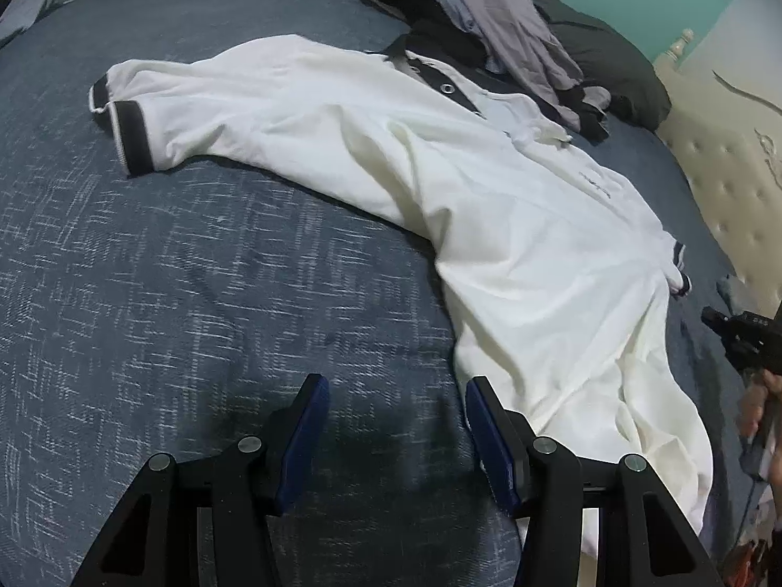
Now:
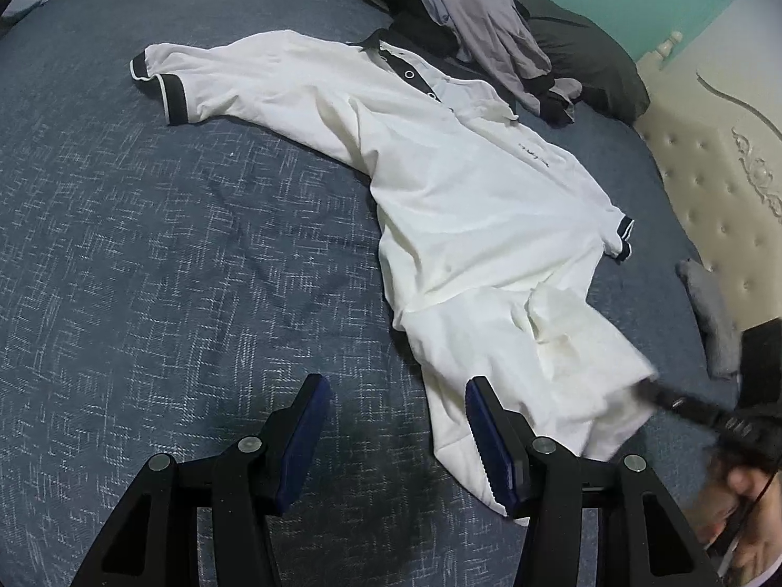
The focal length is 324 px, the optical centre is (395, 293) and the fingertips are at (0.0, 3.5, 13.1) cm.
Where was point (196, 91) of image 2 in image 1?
[164, 123]
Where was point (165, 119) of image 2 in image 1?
[123, 167]
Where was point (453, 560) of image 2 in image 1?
out of view
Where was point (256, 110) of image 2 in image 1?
[254, 146]
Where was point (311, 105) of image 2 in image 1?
[334, 133]
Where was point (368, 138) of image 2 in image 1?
[433, 189]
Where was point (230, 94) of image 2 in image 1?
[215, 123]
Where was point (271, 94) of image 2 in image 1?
[277, 120]
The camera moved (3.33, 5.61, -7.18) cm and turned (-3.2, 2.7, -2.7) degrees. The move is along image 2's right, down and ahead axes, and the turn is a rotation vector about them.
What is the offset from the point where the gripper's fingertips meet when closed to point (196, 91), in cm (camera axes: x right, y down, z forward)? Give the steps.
Match in image 1: (164, 123)
Lens distortion: too large to triangulate
Depth by eye ≈ 18.3 cm
Right of the camera ≈ -15.8 cm
Down from the camera ≈ -16.0 cm
From the fingertips = (right, down, depth) - fingertips = (-15.8, -16.0, 18.3) - (0.0, 3.5, 13.1) = (-15.8, -19.5, 5.2) cm
Would the fingertips close on that exact spot? no
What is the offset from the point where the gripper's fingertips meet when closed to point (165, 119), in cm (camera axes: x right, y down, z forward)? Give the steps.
Match in image 1: (123, 167)
Lens distortion: too large to triangulate
Depth by eye ≈ 18.3 cm
Right of the camera ≈ -18.6 cm
Down from the camera ≈ -14.0 cm
From the fingertips = (right, down, depth) - fingertips = (-18.6, -14.0, 18.3) - (0.0, 3.5, 13.1) = (-18.6, -17.5, 5.2) cm
Would the fingertips close on that exact spot? no
